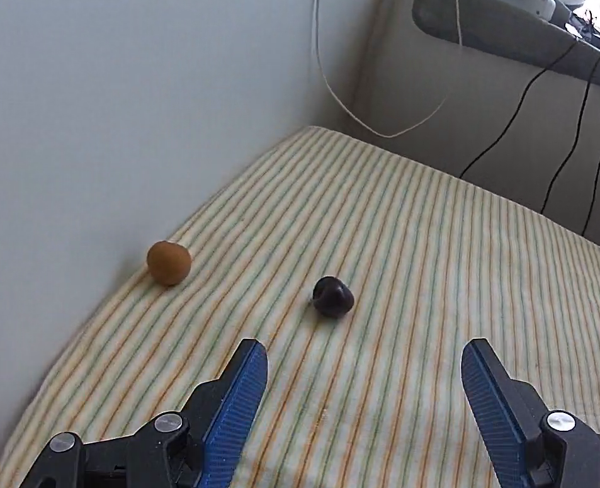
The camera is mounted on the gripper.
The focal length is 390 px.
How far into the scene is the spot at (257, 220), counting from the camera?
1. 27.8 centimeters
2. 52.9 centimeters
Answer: 1
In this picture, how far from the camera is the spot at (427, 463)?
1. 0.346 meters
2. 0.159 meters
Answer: 2
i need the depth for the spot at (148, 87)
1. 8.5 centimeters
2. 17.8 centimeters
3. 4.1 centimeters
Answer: 2
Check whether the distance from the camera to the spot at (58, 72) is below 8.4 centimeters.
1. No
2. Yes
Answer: 1
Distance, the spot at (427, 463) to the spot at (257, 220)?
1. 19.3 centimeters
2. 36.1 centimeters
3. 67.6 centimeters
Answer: 1
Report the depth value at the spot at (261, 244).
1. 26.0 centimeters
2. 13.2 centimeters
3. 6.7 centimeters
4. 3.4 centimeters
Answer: 1
